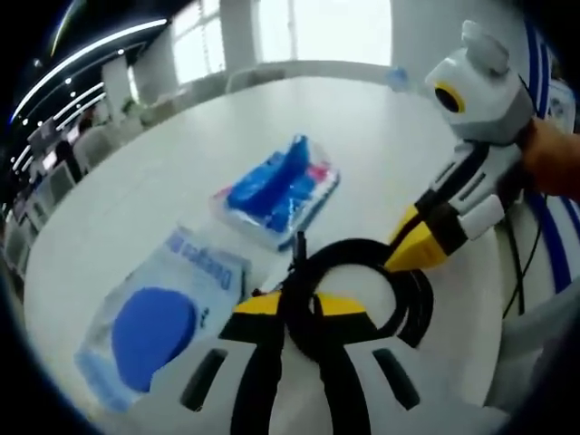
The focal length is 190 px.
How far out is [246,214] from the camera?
0.17 m

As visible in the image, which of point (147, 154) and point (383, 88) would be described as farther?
point (383, 88)

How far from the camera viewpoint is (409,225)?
14.1 centimetres

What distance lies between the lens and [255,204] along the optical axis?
0.18 meters

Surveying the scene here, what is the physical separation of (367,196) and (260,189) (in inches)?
4.84

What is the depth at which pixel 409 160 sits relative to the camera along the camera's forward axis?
276 mm

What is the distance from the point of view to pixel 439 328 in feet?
0.33

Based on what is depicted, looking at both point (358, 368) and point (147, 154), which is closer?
point (358, 368)

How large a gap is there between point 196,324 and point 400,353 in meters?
0.14

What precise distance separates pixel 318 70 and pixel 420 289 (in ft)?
7.76

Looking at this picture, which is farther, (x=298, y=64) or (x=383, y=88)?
(x=298, y=64)

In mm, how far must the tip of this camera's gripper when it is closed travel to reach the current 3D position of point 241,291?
41

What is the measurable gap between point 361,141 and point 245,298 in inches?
12.48

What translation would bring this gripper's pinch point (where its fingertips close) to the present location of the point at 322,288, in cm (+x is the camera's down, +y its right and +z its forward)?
(0.9, 2.2, 1.8)

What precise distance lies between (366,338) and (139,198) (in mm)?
361

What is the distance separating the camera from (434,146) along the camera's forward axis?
327 mm

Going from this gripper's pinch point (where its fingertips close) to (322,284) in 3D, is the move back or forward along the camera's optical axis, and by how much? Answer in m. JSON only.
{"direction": "forward", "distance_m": 0.021}

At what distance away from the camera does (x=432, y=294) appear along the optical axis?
0.11m

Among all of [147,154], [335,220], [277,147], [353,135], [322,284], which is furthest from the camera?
[147,154]

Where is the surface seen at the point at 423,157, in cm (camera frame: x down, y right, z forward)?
(-10.3, 23.2, 28.8)

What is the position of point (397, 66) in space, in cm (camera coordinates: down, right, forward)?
(-147.5, 100.3, 131.0)

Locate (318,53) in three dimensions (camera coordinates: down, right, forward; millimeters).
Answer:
(-1811, 239, 1619)

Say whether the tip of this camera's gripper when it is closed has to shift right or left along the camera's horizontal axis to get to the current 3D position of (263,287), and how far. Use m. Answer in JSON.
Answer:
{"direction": "left", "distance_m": 0.025}

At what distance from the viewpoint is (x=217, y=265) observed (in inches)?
5.48

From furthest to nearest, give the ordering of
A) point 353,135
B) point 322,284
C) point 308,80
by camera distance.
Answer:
point 308,80, point 353,135, point 322,284

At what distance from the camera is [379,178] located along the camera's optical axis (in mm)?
241

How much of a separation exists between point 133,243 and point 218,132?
13.13 inches
